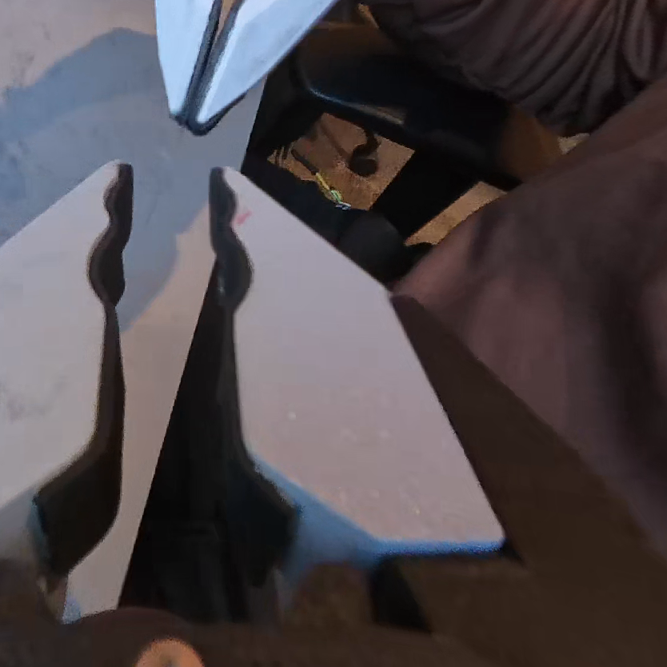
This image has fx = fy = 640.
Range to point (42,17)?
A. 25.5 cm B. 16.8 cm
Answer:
A. 25.5 cm
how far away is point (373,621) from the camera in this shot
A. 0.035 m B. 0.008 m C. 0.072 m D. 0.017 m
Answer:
C. 0.072 m
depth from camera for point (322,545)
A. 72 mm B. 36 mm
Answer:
A. 72 mm
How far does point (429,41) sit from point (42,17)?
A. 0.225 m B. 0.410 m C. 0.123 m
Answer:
A. 0.225 m
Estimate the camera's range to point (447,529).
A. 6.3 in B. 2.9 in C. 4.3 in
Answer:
B. 2.9 in
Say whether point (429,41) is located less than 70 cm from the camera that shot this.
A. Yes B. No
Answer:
A. Yes
